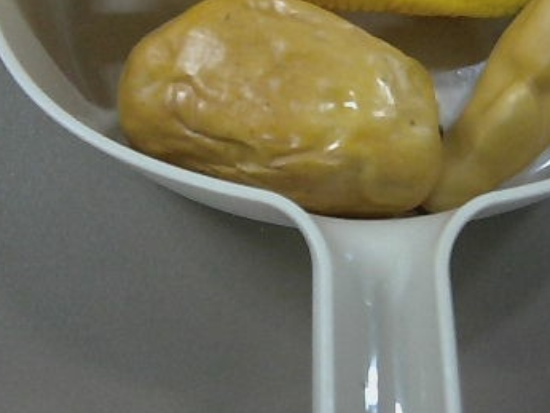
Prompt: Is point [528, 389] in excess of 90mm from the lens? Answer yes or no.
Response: Yes.

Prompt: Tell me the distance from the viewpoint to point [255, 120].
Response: 188mm.

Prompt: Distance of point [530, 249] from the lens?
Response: 234mm.

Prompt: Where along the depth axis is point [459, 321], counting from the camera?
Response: 229mm.

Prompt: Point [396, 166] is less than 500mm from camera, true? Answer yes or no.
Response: Yes.

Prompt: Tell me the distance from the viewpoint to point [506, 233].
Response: 235mm.

